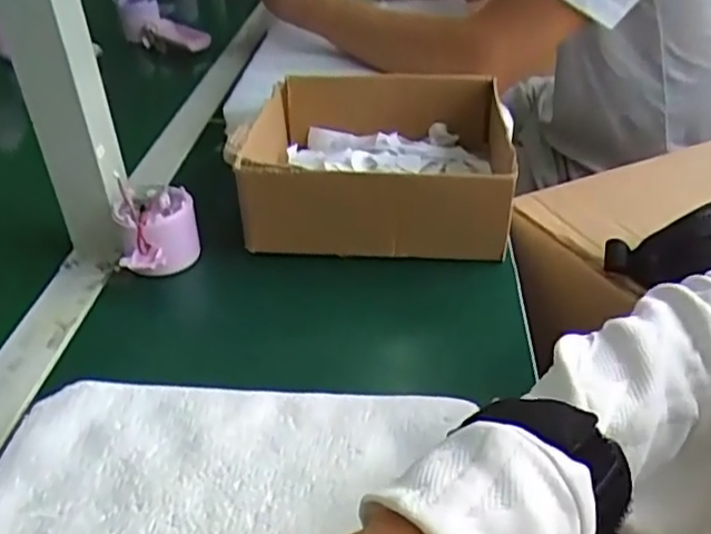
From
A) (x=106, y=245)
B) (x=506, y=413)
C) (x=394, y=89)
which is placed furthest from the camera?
(x=394, y=89)

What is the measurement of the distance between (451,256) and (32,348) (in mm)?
292

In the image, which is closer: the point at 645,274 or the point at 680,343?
the point at 680,343

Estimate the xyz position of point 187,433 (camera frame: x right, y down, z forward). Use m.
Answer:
(-0.090, 0.089, 0.369)

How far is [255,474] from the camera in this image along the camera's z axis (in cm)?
34.4

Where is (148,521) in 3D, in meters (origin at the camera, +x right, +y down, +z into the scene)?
(-0.097, 0.119, 0.323)

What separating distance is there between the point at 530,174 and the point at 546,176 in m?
0.036

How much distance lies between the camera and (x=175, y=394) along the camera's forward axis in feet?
1.289

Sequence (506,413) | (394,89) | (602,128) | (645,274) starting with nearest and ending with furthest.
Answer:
(506,413) < (645,274) < (394,89) < (602,128)

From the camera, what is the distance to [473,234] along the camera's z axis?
49.2 cm

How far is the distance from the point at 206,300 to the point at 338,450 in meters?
0.206

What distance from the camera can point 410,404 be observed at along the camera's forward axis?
0.377 m

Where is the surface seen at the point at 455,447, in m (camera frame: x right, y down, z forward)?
(0.036, 0.065, 0.247)

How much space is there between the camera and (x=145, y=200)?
49.3 centimetres

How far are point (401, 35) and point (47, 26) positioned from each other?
1.135 feet

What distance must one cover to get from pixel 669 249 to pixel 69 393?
0.393 metres

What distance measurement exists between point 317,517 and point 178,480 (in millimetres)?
75

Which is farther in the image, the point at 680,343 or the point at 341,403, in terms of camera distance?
the point at 341,403

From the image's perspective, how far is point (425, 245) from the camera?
496 millimetres

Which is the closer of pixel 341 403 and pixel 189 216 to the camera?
pixel 341 403

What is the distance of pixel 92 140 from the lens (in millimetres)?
484

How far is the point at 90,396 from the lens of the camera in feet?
1.276

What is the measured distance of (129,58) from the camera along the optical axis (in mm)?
967
